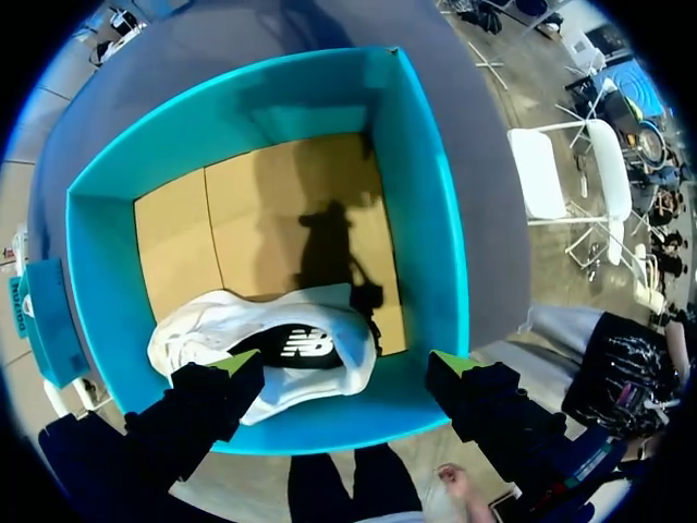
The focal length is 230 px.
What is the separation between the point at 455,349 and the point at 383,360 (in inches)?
5.52

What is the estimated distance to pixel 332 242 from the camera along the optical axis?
0.259m

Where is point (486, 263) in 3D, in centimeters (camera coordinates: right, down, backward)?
(19.7, -0.5, -28.3)

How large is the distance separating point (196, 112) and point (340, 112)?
0.139 meters

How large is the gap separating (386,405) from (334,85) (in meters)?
0.284

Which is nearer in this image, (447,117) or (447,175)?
(447,175)

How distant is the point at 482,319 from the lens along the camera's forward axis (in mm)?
294

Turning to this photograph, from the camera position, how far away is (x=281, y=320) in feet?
0.582

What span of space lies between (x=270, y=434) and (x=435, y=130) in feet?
0.890

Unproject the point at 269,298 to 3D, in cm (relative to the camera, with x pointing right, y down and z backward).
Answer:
(-9.1, 3.7, -26.1)

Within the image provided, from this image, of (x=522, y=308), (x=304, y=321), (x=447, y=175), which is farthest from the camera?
(x=522, y=308)

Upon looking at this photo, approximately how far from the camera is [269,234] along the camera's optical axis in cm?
25.3

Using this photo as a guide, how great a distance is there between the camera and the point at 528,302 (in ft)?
0.984

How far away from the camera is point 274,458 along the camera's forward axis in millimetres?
1176

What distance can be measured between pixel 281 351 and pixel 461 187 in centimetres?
29.7

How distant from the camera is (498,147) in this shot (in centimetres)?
26.3

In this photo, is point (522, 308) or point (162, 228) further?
point (522, 308)

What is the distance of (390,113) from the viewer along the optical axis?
0.549ft

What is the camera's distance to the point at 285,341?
226 mm

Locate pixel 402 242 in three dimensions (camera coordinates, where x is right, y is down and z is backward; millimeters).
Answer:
(56, -25, -227)

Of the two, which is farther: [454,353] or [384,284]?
[384,284]

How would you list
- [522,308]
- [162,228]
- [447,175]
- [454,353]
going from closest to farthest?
1. [447,175]
2. [454,353]
3. [162,228]
4. [522,308]

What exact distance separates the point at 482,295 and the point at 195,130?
40.1 centimetres
